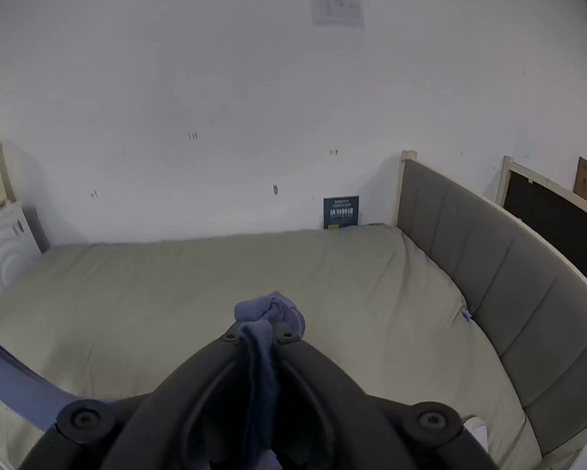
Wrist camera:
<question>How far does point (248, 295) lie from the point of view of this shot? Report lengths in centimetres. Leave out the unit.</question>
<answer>74.2</answer>
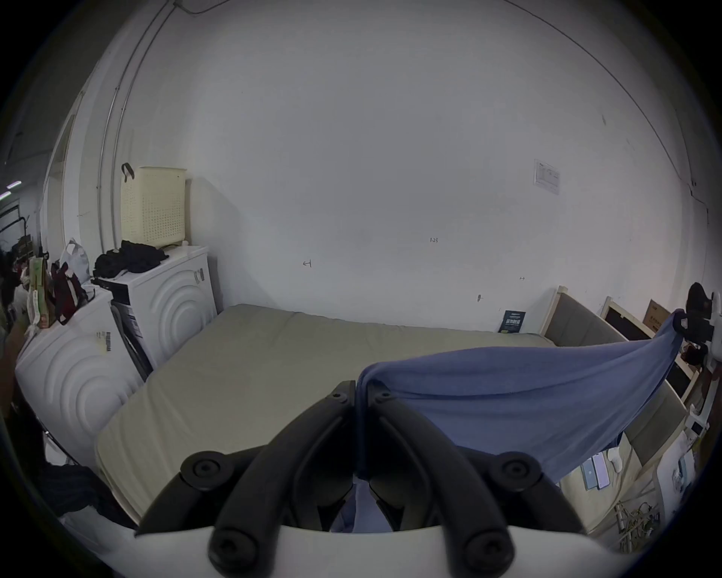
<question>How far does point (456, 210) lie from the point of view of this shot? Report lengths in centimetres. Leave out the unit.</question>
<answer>96.4</answer>
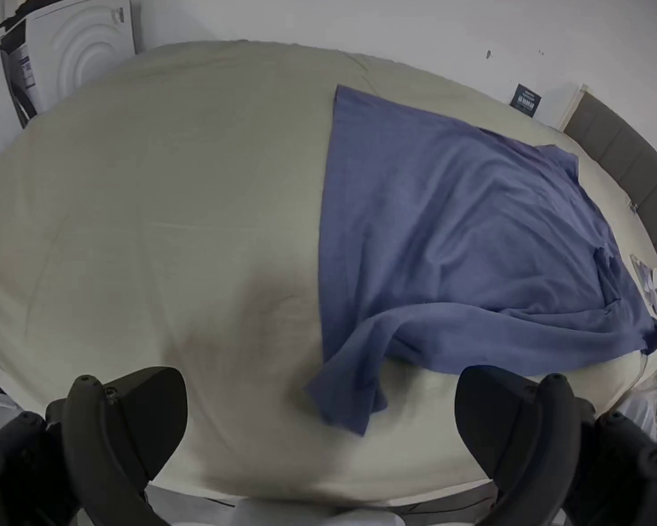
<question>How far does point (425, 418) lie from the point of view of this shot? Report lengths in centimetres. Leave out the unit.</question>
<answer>14.0</answer>
